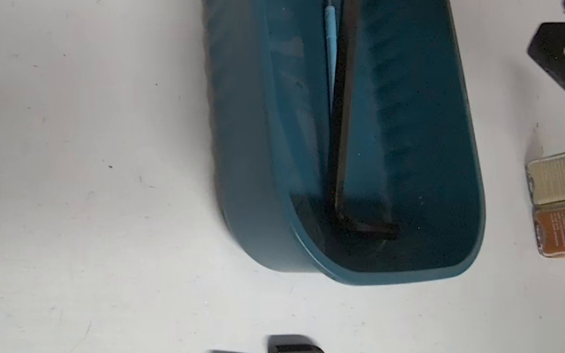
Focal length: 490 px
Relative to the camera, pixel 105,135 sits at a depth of 23.6 cm.
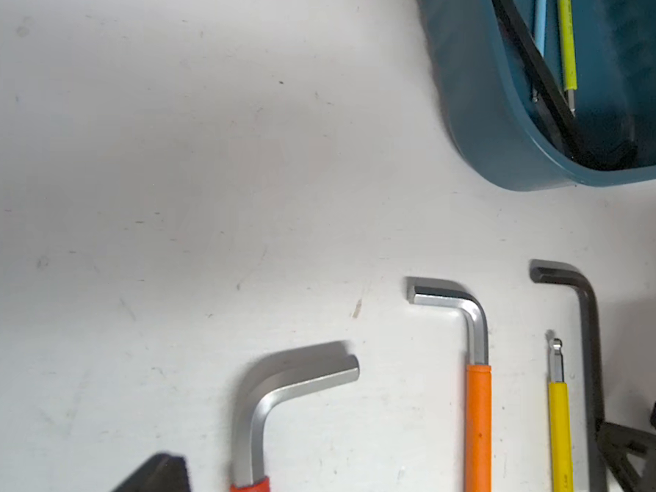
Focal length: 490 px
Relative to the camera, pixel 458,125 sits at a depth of 23.3 cm.
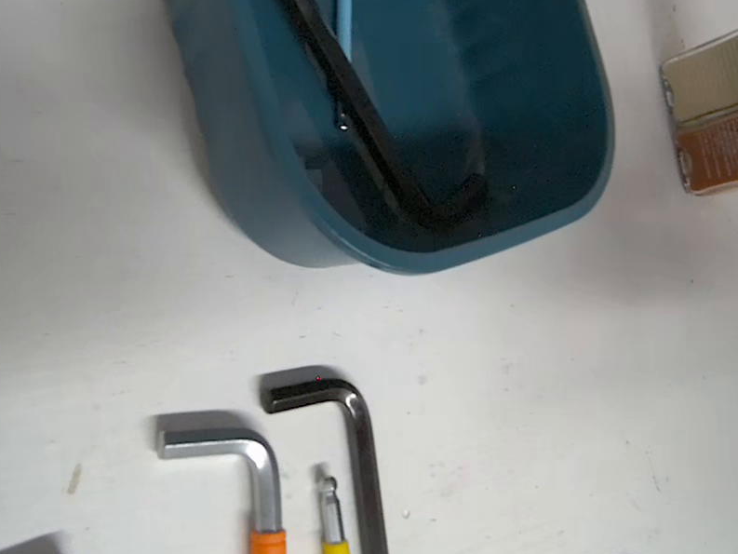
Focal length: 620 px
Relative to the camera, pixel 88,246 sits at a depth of 19.0 cm.
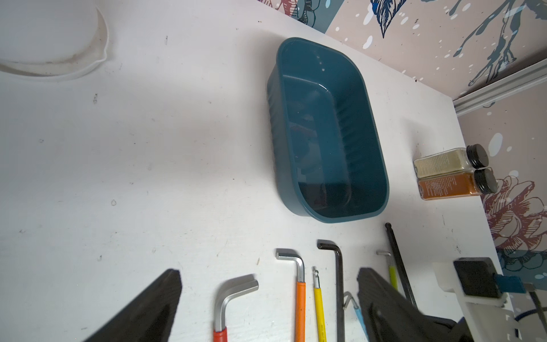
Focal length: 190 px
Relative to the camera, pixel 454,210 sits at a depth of 46.7 cm.
